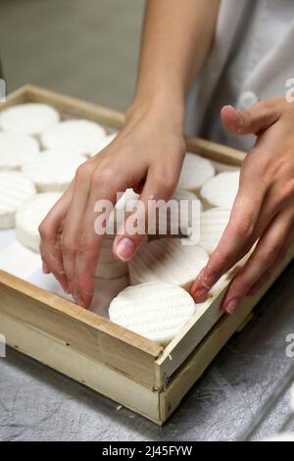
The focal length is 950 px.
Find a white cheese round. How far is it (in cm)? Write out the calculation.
Location: (153, 310)
Opposite edges: (109, 309), (194, 312)
Apparent size = √((194 − 109)² + (312 − 309)²) = 85 px
Actual size ≈ 6.8 cm
Distance from the camera = focal length × actual size / apparent size = 950 × 6.8 / 85 = 76.0 cm
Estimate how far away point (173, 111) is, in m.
0.861
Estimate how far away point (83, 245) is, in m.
0.768
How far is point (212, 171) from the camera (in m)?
0.929
